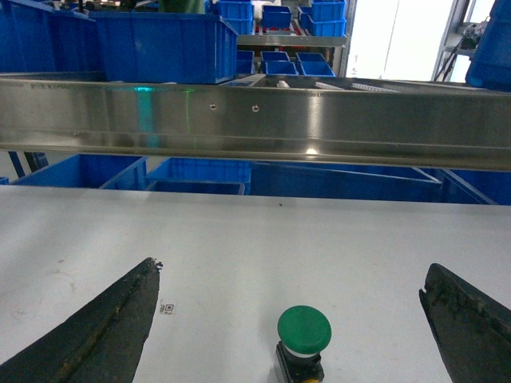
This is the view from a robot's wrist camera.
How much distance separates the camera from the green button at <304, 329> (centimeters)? 22.6 centimeters
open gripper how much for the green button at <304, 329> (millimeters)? 37 millimeters
